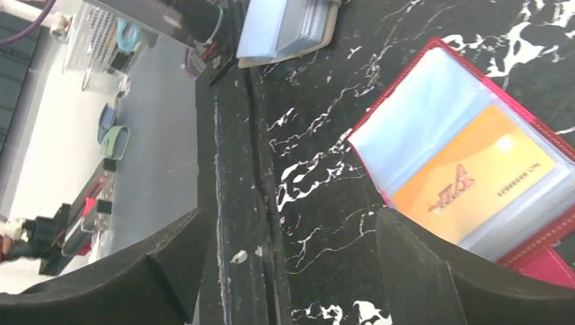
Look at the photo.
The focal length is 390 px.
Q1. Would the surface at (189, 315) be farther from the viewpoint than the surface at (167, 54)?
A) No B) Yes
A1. A

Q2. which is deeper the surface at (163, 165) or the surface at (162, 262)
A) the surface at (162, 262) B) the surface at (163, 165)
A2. B

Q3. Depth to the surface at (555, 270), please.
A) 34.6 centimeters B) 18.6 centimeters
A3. B

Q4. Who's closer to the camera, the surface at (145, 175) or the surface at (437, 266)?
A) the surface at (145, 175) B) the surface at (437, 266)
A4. B

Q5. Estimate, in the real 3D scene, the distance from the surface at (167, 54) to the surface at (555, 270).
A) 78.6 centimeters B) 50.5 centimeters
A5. A

